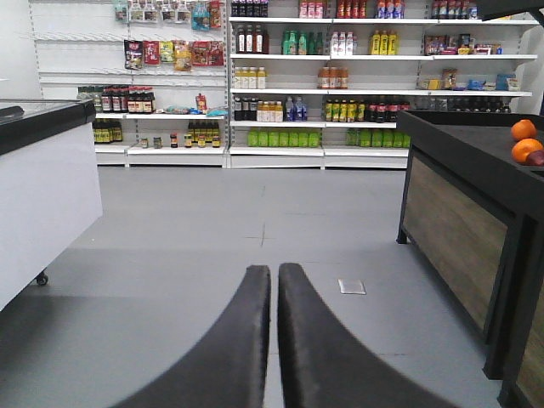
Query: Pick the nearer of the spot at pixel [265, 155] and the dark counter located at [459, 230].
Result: the dark counter located at [459, 230]
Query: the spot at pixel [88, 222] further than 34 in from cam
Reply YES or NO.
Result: YES
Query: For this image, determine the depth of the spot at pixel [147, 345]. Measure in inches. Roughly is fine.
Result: 61 in
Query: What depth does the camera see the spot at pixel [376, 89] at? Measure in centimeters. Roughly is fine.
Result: 402 cm
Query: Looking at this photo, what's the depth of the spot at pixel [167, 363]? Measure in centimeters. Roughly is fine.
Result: 147 cm
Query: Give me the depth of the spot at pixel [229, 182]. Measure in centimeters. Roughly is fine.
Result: 352 cm
